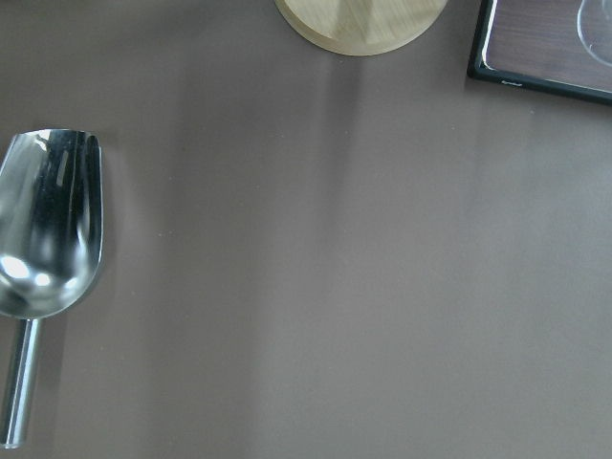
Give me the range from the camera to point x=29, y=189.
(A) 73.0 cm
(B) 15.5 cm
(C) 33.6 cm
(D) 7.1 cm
C
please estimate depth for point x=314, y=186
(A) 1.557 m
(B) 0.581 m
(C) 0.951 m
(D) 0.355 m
D
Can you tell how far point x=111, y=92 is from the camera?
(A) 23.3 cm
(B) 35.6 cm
B
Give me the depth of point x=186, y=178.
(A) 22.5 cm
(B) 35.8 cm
B
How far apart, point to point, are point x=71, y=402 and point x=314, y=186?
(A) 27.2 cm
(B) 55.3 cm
A
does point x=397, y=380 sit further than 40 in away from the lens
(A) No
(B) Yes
A
